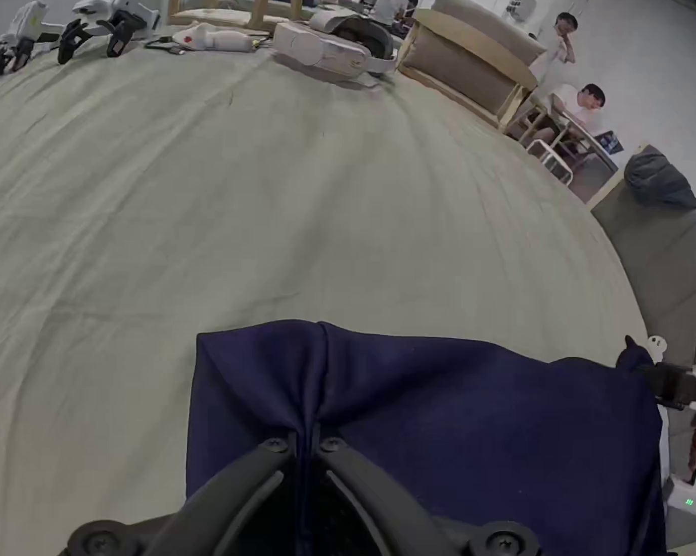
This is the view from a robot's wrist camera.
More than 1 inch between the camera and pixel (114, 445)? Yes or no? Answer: Yes
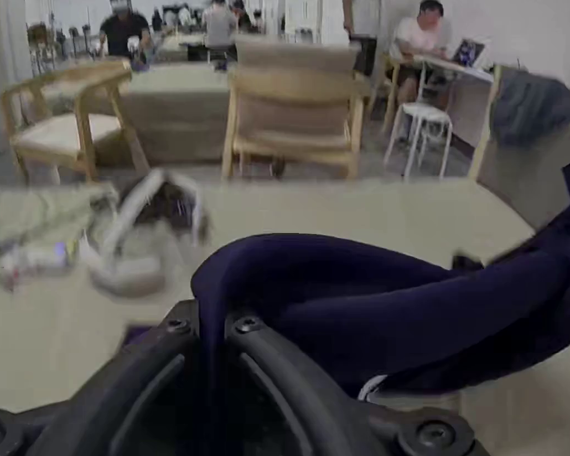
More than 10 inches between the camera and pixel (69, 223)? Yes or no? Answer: Yes
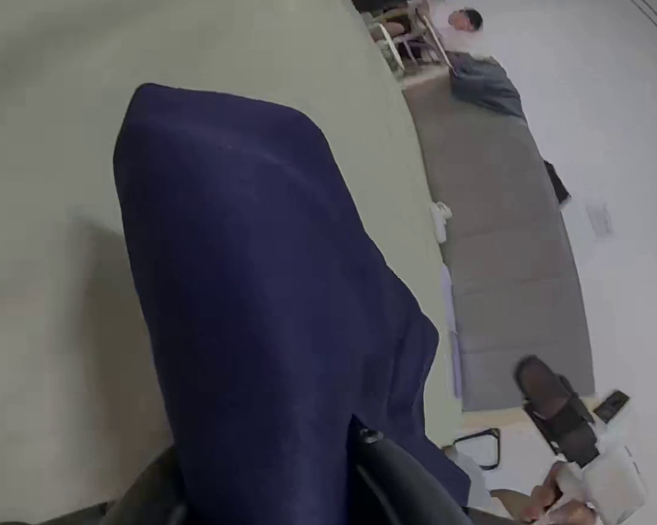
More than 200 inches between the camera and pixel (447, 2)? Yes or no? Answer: No
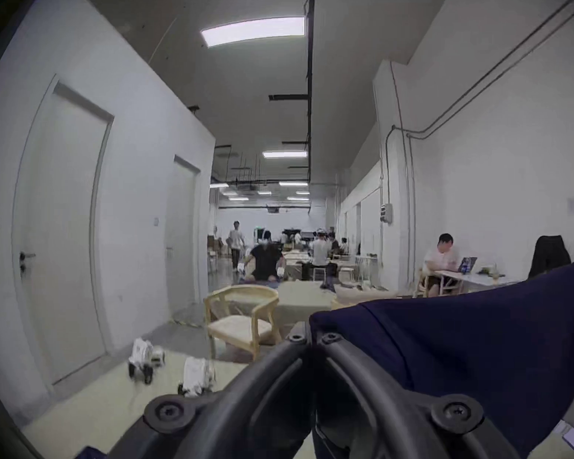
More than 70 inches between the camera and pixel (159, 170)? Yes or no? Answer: Yes
